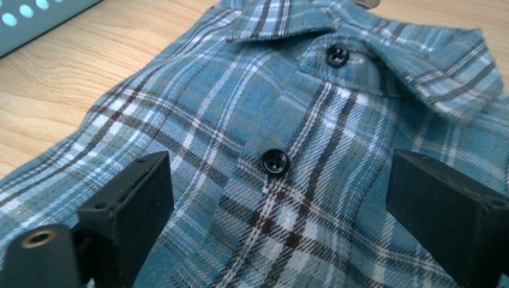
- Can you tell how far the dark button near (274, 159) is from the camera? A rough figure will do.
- about 4in
